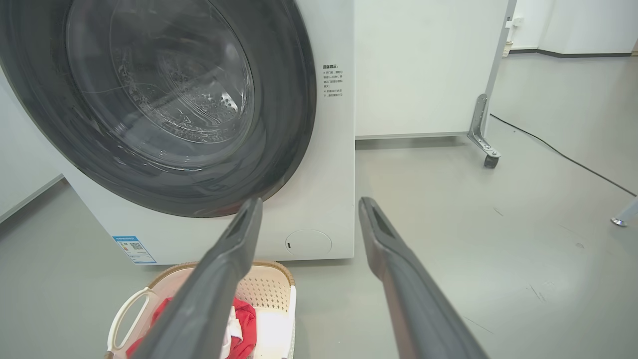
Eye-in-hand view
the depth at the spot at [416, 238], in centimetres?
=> 69.9 cm
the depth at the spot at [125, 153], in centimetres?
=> 45.8 cm
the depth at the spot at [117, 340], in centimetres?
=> 52.4 cm
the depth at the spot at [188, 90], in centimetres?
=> 43.6 cm
